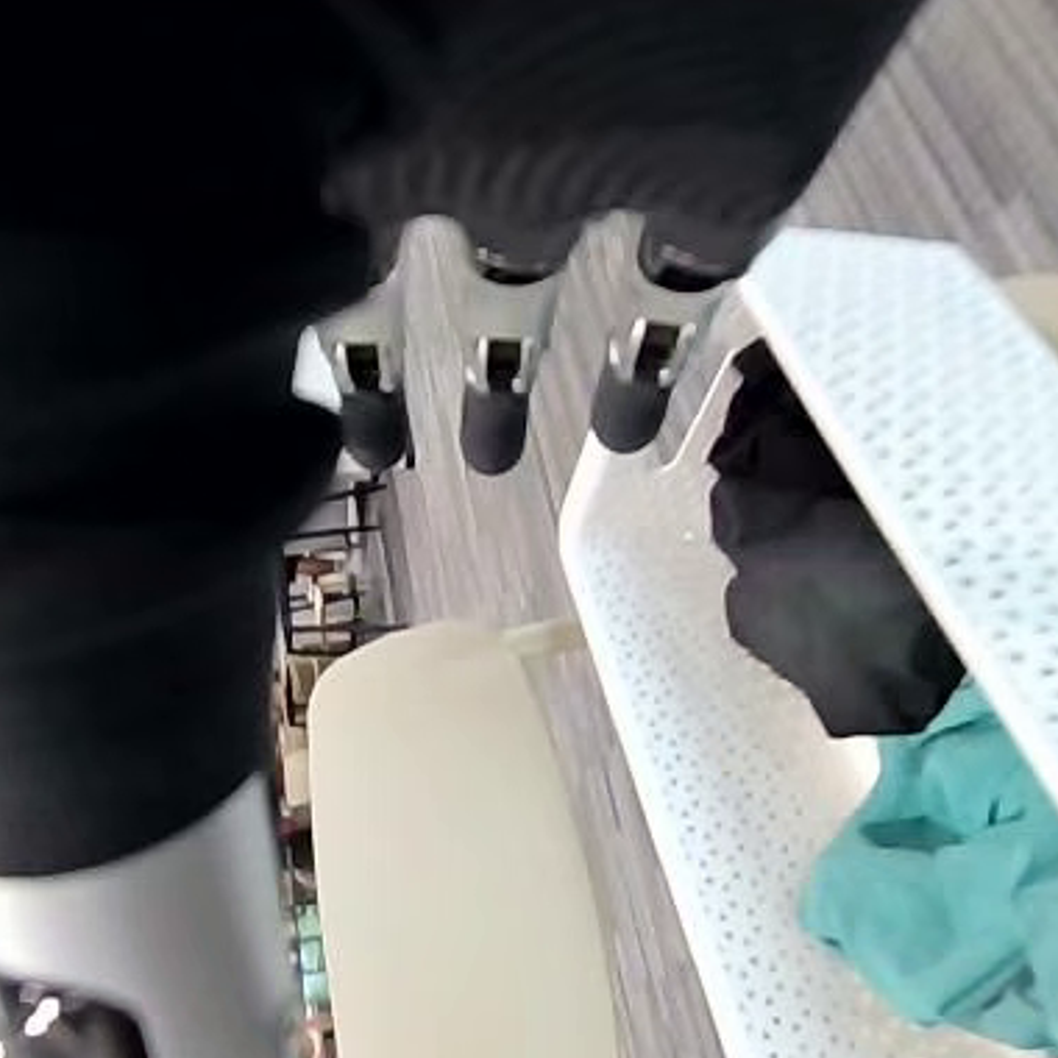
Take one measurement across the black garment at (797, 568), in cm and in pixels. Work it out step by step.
Physical size ≈ 17.2 cm
Endpoints: (719, 441), (899, 733)
Size in the image = √((899 - 719)² + (733 - 441)²) = 343 px
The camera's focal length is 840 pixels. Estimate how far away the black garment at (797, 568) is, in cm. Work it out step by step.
Depth = focal length · physical size / size in the image = 840 · 17.2 / 343 = 42.1 cm
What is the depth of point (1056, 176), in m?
0.776
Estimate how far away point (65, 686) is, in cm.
6.7
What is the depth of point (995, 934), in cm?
30.3
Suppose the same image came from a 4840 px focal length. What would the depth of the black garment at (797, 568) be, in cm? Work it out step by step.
Depth = focal length · physical size / size in the image = 4840 · 17.2 / 343 = 242.7 cm
